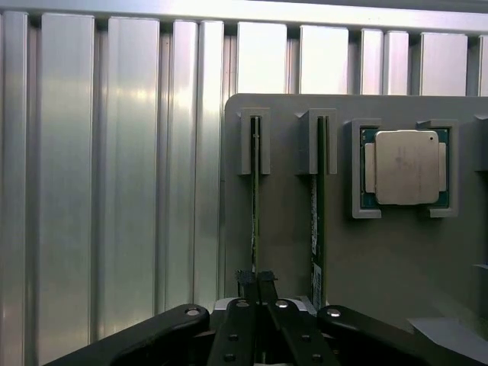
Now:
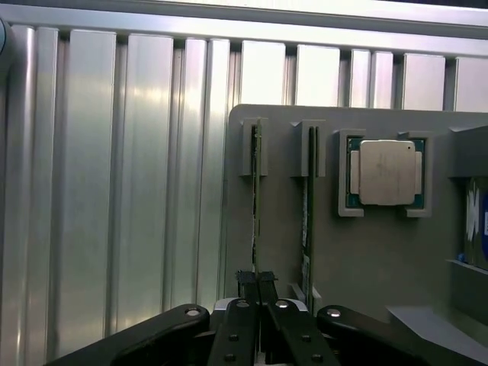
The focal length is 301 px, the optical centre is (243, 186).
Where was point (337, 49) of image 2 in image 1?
[345, 30]
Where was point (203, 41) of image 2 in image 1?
[193, 24]
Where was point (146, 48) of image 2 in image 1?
[129, 33]
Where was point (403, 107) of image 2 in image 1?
[421, 93]
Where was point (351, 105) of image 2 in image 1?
[362, 92]
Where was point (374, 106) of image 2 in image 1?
[388, 93]
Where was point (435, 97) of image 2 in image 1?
[456, 81]
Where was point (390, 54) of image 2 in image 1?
[405, 34]
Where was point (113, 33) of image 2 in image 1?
[91, 17]
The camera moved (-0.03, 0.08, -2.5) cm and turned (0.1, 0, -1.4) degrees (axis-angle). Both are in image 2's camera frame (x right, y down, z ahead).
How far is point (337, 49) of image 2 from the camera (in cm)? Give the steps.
Same point in image 1: (345, 30)
Lens distortion: small
With the camera's turn undone = (345, 30) rotated by (-0.1, 0, 1.4) degrees = (349, 33)
Parallax in y = 33 - 49 = -16 px
Pixels from centre = 33 - 186 = -153 px
Depth = (focal length * move down - pixels from centre * move ahead) / parallax = (301 * 0.08 - (-153) * (-2.5)) / (-16) = (24.08 - 382.5) / (-16) = -358.42 / (-16) = 22.4 cm
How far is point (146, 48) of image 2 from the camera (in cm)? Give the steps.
Same point in image 1: (129, 33)
Lens distortion: small
With the camera's turn undone = (129, 33) rotated by (-0.1, 0, 1.4) degrees = (133, 31)
Parallax in y = 31 - 48 = -17 px
Pixels from centre = 31 - 186 = -155 px
Depth = (focal length * move down - pixels from centre * move ahead) / parallax = (301 * 0.08 - (-155) * (-2.5)) / (-17) = (24.08 - 387.5) / (-17) = -363.42 / (-17) = 21.4 cm
